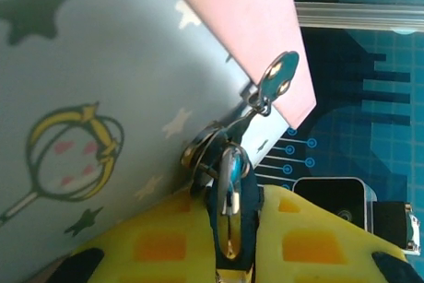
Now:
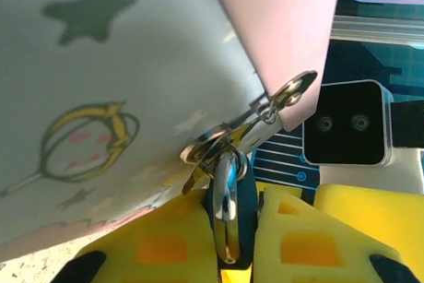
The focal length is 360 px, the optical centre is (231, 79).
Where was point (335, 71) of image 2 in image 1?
[320, 60]
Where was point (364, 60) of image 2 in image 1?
[348, 47]
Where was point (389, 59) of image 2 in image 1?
[373, 45]
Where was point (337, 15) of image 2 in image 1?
[318, 1]
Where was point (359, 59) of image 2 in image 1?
[342, 47]
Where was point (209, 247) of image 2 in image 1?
on the gripper
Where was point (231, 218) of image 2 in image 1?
moved
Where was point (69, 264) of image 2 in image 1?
on the gripper
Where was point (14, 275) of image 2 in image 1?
out of view
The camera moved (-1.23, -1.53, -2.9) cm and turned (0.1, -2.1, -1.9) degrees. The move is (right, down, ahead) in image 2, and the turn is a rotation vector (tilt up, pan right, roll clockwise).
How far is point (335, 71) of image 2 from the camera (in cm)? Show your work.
Same point in image 1: (320, 60)
Lens distortion: small
Without the rotation = (320, 60) rotated by (-0.1, 2.1, 1.9) degrees = (335, 64)
Parallax in y = 64 − 71 = -7 px, too small to triangulate
Estimated depth ≈ 76.7 cm
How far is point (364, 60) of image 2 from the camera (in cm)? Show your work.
Same point in image 1: (348, 47)
Lens distortion: small
Without the rotation = (348, 47) rotated by (-0.1, 2.1, 1.9) degrees = (364, 51)
Parallax in y = 51 − 60 = -9 px, too small to triangulate
Estimated depth ≈ 76.0 cm
